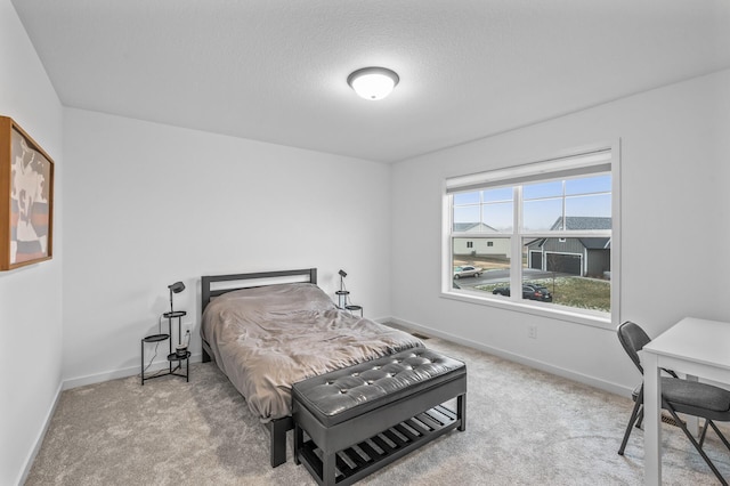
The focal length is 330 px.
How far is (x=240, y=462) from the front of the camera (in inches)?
77.2

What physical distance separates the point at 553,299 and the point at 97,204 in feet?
14.8

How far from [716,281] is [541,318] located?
1.32m

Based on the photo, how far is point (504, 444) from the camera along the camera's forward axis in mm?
2137

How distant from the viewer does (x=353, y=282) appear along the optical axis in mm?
4773

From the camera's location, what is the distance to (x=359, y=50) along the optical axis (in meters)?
2.03

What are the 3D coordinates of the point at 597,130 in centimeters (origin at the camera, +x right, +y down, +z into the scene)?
(200, -97, 288)

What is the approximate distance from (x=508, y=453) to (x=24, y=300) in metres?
2.93

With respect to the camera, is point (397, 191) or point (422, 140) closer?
point (422, 140)

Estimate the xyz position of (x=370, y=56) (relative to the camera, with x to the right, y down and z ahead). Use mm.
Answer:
(32, -1171, 2096)

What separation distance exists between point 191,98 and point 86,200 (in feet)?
4.49

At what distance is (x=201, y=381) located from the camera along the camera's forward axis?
306 cm

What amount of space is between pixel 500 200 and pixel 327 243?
87.9 inches

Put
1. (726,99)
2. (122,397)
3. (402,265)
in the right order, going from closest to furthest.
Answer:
(726,99), (122,397), (402,265)

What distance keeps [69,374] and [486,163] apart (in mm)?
4551

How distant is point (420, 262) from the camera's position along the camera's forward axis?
15.3ft

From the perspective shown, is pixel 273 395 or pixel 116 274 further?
pixel 116 274

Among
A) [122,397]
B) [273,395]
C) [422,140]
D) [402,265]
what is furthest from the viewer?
[402,265]

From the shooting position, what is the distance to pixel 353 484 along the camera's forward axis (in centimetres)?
179

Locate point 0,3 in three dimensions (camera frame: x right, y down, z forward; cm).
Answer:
(-164, -108, 150)

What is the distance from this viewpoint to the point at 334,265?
4598 mm

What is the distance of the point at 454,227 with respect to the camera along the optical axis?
4.42m
